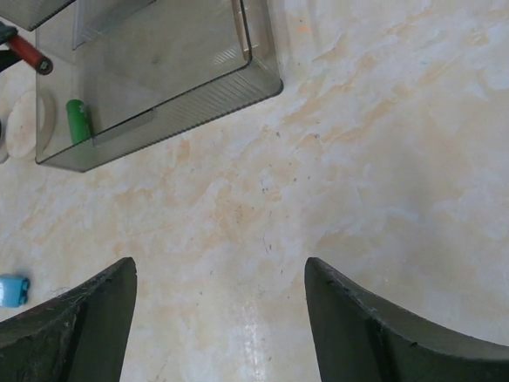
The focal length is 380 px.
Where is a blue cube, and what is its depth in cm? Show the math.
Position in the image: (10, 287)
Edges: (8, 306), (12, 274)
Size in the image = √((12 − 8)² + (306 − 274)²) = 32 px
Real size ≈ 3.5 cm
Depth = focal length × real size / size in the image = 380 × 3.5 / 32 = 41.6 cm
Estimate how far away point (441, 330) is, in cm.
7.9
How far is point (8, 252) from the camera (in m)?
0.459
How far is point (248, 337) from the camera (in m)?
0.264
